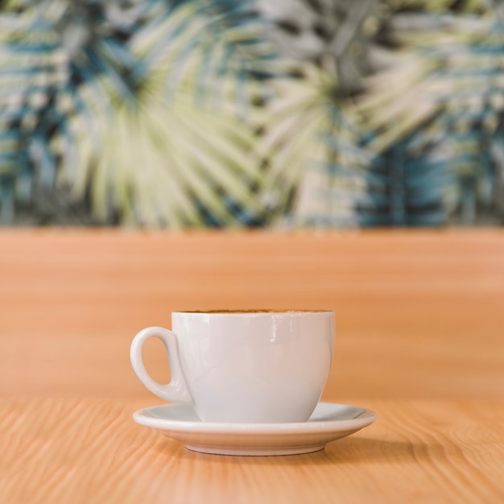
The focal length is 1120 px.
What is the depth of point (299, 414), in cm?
71.3
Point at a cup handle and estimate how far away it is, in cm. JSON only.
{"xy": [174, 361], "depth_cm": 72.5}
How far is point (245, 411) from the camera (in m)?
0.702
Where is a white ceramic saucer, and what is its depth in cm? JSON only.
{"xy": [256, 434], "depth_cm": 65.2}
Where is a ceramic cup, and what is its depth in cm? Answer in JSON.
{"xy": [243, 362], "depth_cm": 69.3}
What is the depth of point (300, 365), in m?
0.700
